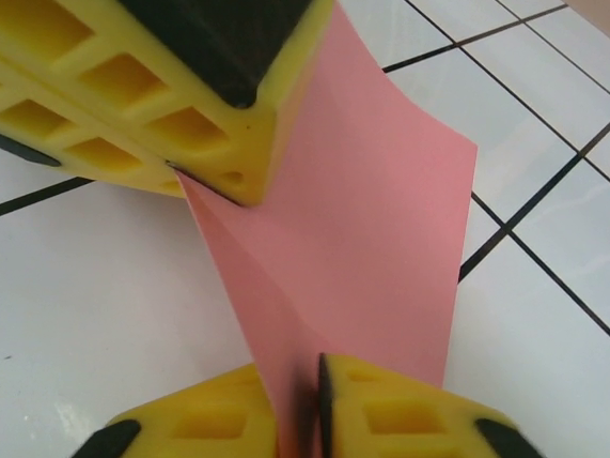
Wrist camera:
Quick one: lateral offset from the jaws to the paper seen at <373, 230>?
2.3 cm right.

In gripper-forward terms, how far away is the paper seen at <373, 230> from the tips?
5.5 cm.

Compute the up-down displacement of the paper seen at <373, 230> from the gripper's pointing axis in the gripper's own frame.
0.8 cm up.

